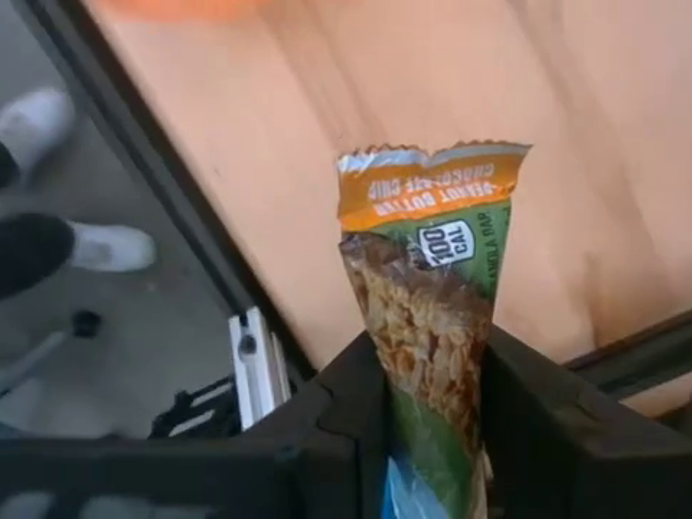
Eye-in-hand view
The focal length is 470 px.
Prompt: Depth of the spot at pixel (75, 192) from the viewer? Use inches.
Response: Approximately 43.2in.

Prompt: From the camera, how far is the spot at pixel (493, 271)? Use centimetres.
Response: The camera is 8.0cm from the spot at pixel (493, 271).

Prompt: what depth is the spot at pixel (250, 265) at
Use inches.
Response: Close to 10.0in.

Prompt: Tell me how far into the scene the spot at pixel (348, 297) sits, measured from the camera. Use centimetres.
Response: The camera is 25.3cm from the spot at pixel (348, 297).

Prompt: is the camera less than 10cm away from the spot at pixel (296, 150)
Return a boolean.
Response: False

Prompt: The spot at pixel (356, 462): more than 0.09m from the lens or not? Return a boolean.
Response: False

